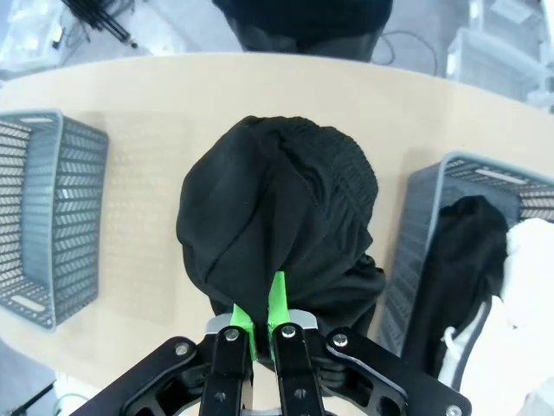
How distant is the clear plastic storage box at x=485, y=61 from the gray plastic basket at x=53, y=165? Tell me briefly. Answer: 169.1 centimeters
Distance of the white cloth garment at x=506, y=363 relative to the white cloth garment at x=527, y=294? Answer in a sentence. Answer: I'd say 6.7 centimeters.
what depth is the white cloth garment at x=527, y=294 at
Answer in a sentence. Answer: The depth is 22.1 centimeters.
